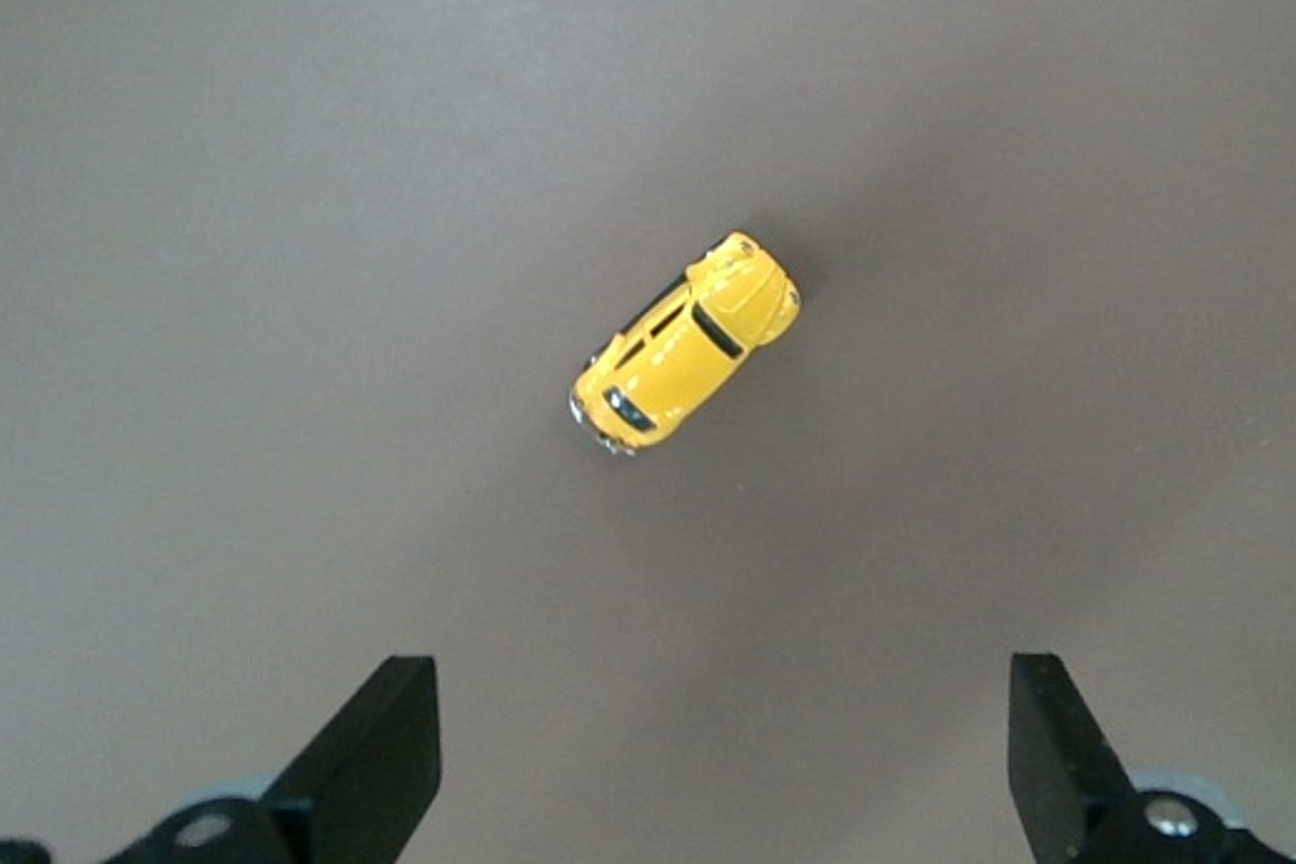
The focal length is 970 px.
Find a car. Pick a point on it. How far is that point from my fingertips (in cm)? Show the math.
Where the fingertips would meet: at (726, 671), depth ~ 16.4 cm
Car: at (732, 300), depth ~ 41.3 cm
Forward = object depth - fingertip depth = 41.3 - 16.4 = 24.9 cm
Right of the fingertips ~ -1.3 cm
Down from the fingertips ~ -6.4 cm
Straight-line distance = sqrt(forward**2 + right**2 + down**2) = sqrt(24.9**2 + (-1.3)**2 + (-6.4)**2) = 25.7 cm
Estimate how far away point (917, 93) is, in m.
0.428
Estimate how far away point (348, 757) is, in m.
0.120
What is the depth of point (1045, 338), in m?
0.463
